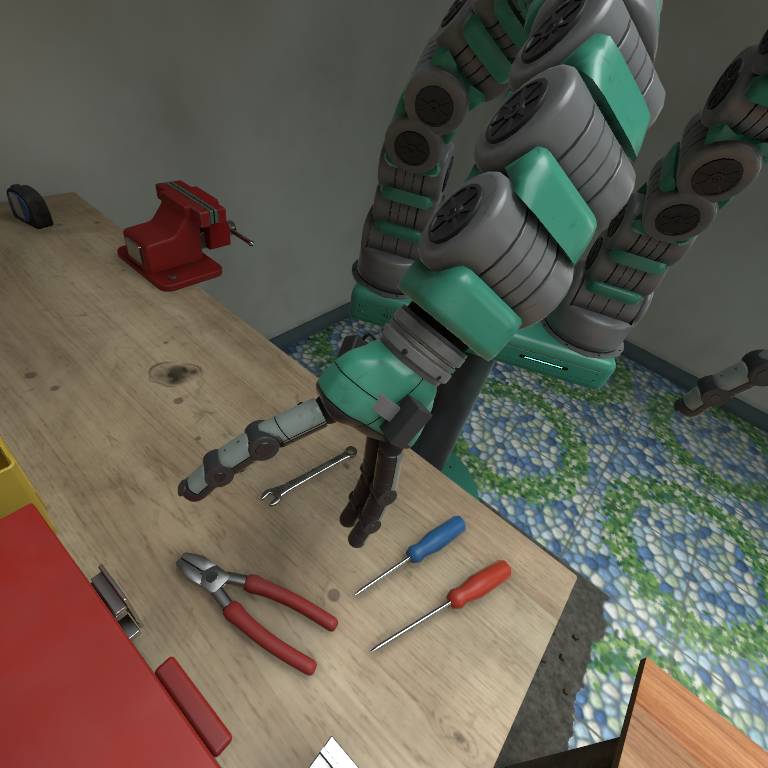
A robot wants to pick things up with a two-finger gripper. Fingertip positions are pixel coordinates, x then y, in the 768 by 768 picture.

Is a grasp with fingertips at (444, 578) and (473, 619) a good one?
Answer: Yes

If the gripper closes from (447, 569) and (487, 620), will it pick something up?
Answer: Yes

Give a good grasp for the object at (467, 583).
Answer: [[445, 581], [464, 621]]

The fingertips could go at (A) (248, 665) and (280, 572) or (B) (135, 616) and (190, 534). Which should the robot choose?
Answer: A

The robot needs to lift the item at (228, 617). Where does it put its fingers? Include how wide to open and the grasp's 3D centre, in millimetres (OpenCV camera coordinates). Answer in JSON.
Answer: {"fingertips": [[226, 640], [271, 573]], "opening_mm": 70, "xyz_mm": [-133, 220, 419]}

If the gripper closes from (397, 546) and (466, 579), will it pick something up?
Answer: No

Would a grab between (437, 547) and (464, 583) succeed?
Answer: No

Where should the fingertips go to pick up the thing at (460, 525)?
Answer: [[400, 544], [422, 574]]

